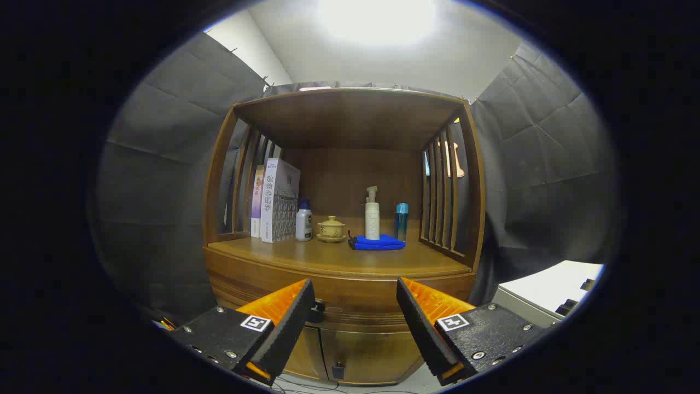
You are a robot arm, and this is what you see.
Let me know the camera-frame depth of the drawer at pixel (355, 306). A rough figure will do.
About 24 centimeters
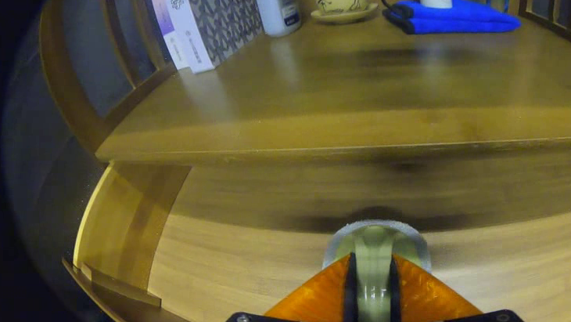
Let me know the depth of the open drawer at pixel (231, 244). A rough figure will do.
About 24 centimeters
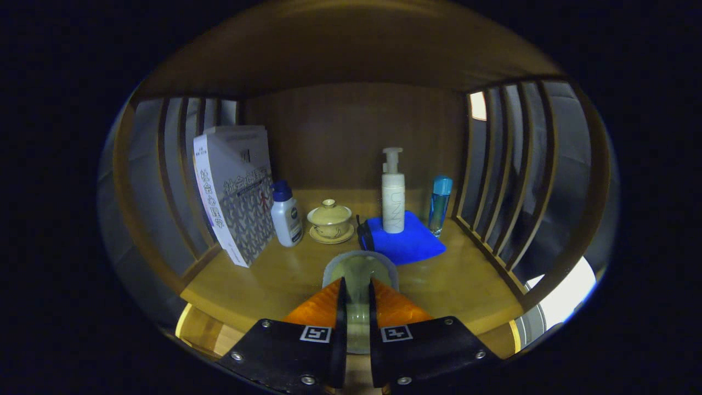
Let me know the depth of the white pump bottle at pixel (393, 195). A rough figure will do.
About 32 centimeters
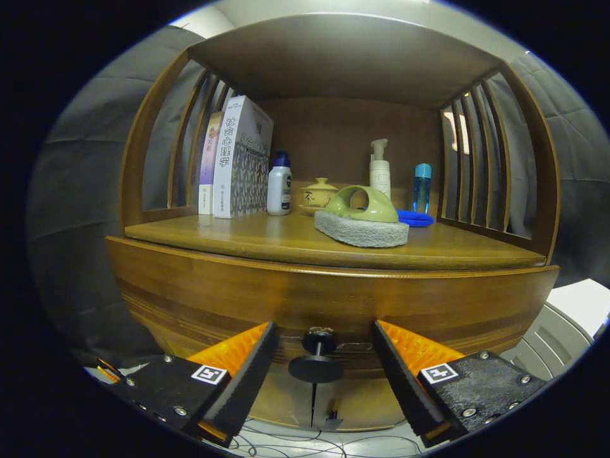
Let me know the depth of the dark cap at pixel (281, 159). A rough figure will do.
About 37 centimeters
